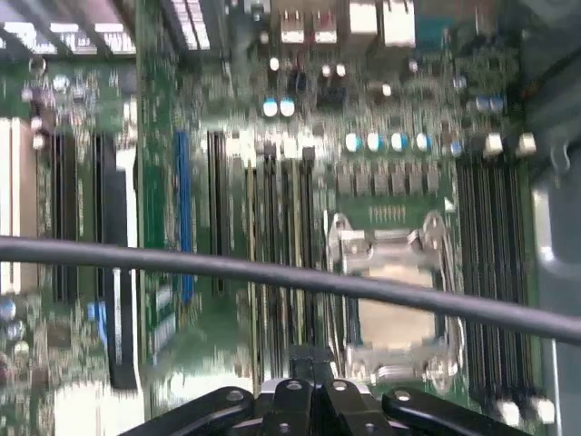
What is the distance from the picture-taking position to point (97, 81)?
0.198m

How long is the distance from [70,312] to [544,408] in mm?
261

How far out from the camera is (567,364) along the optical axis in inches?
7.85

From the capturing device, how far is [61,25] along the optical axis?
0.170 meters

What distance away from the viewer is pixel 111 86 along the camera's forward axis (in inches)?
7.82

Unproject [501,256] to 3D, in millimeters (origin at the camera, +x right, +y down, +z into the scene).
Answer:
(125, 20, 210)

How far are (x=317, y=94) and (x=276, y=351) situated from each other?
0.481ft

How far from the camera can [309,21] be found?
0.195 m

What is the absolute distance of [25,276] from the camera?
0.590 feet

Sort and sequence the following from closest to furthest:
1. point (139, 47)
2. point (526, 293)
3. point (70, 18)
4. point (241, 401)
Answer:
point (241, 401), point (139, 47), point (70, 18), point (526, 293)

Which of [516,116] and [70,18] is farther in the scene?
[516,116]

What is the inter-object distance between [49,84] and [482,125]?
0.250m

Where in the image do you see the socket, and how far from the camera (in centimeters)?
(395, 326), 19.9 centimeters

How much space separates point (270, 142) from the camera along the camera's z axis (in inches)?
8.03

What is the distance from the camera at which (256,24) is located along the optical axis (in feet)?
0.641

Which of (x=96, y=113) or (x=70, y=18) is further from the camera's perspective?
(x=96, y=113)

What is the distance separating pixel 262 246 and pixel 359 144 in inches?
3.10

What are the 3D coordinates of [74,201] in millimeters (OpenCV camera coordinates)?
(-115, -12, 193)
